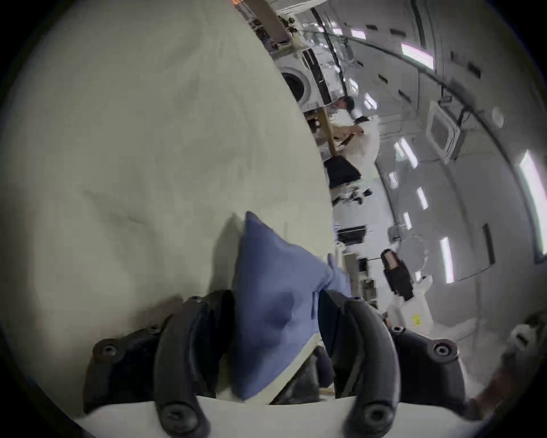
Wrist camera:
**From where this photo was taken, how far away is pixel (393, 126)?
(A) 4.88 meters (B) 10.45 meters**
A

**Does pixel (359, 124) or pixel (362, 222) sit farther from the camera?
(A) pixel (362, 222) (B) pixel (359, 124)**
A

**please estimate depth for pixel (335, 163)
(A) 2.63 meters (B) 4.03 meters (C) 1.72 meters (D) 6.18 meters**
C

